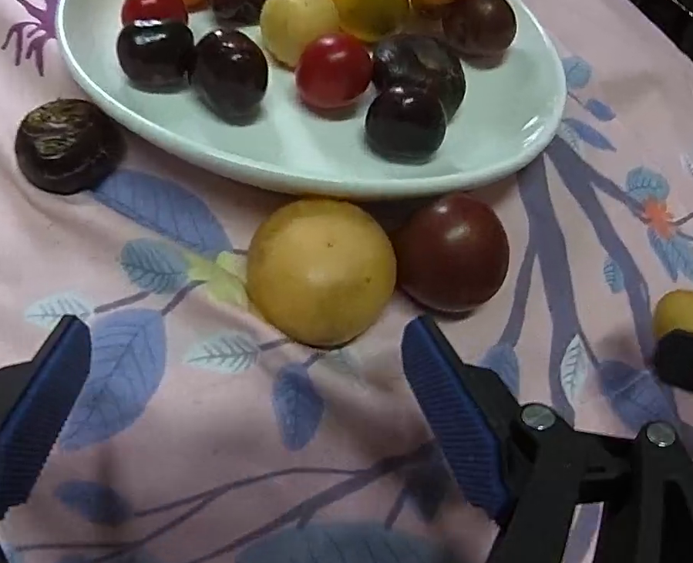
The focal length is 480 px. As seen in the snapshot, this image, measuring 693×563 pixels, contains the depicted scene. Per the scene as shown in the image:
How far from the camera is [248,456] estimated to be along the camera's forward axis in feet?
0.418

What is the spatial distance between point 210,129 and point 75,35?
7.4 cm

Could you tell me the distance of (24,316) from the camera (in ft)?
0.419

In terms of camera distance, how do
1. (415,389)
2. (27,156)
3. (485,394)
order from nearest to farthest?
(485,394), (415,389), (27,156)

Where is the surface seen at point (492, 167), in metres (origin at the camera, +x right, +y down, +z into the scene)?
(0.051, -0.036, 0.154)

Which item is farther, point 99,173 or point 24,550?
point 99,173

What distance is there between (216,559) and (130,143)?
153mm

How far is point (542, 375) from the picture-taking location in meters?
0.162

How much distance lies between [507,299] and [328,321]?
0.079m

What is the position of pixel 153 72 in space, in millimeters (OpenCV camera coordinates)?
(-75, -82, 164)

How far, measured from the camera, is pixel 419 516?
129 mm

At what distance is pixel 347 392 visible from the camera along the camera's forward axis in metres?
0.139

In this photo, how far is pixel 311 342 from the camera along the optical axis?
0.452 ft

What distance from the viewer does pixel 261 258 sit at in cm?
13.4

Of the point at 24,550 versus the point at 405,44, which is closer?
the point at 24,550

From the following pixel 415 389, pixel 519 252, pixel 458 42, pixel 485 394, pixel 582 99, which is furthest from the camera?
pixel 582 99

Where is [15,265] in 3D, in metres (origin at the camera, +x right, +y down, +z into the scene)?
(-0.113, -0.001, 0.135)

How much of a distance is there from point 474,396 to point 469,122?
154 millimetres

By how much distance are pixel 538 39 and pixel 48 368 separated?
0.870ft

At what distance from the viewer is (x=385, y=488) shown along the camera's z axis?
13.1 centimetres

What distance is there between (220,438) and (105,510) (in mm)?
40

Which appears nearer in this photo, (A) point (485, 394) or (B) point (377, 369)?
(A) point (485, 394)

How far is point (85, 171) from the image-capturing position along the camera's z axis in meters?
0.147
